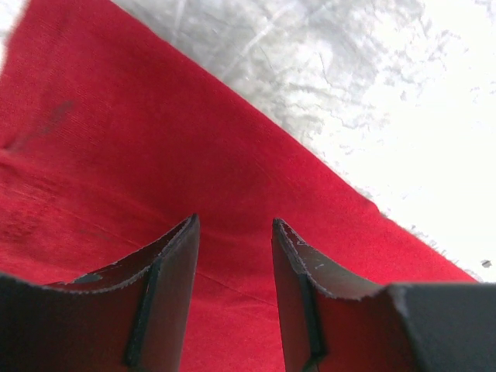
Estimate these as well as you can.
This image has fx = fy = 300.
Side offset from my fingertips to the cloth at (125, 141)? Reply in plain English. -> Looks like 4.6 cm to the left.
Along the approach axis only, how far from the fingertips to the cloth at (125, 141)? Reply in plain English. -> Still 1.5 cm.
